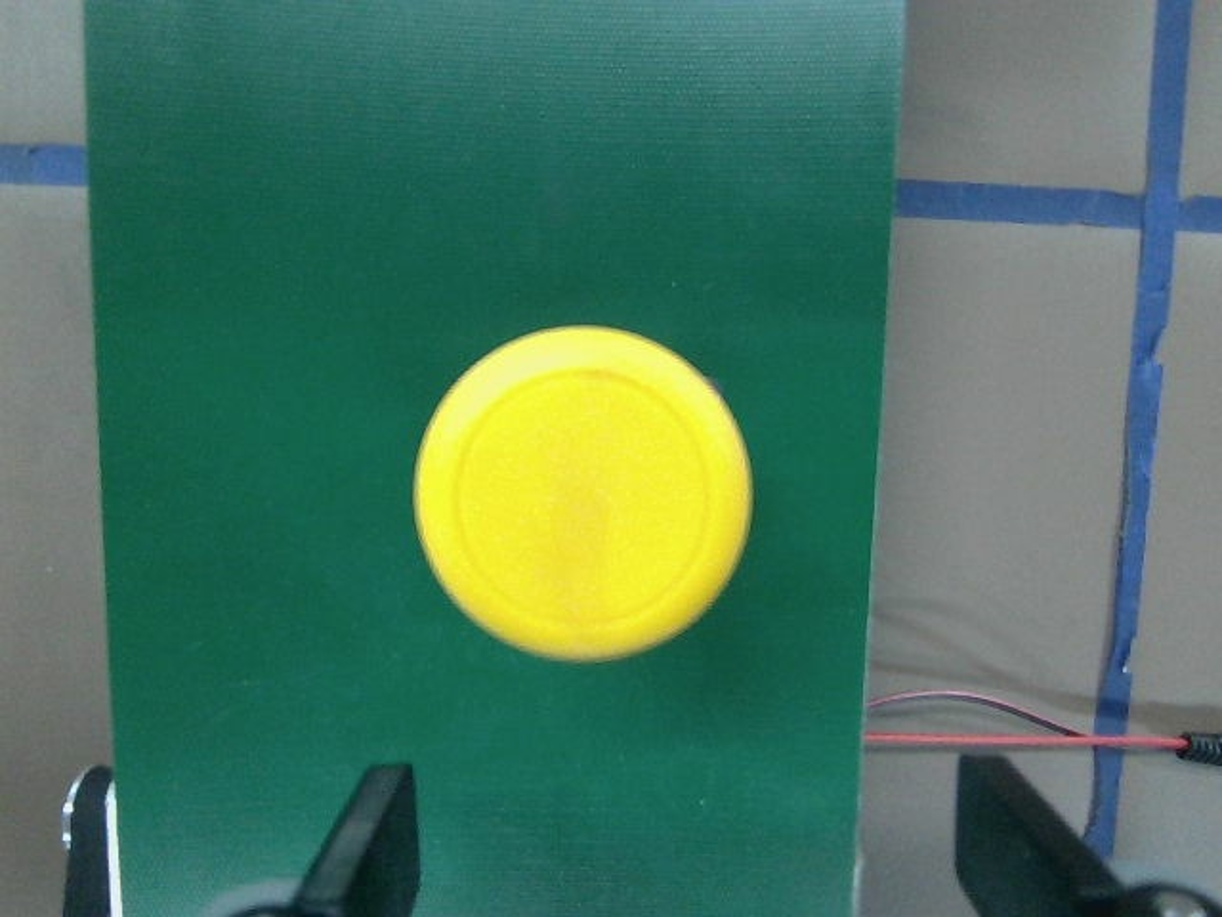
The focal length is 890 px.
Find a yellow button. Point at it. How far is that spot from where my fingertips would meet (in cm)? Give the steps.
Where the fingertips would meet: at (680, 778), depth ≈ 16.0 cm
Yellow button: at (583, 472), depth ≈ 13.5 cm
Forward = object depth - fingertip depth = 13.5 - 16.0 = -2.5 cm
Right of the fingertips ≈ -1.7 cm
Down from the fingertips ≈ -5.5 cm
Distance = √(forward² + right² + down²) = √((-2.5)² + (-1.7)² + (-5.5)²) = 6.3 cm
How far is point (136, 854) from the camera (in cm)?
17.5
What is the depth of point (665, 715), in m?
0.177
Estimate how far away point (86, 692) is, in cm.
24.6
